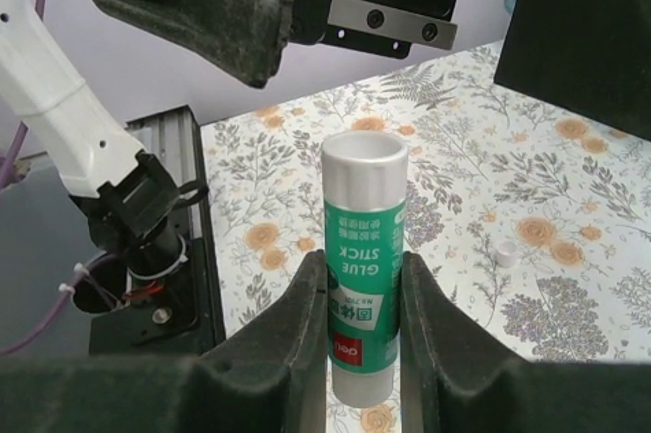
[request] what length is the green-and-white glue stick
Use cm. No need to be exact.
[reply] roughly 7 centimetres
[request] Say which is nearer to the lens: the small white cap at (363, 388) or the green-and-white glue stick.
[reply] the green-and-white glue stick
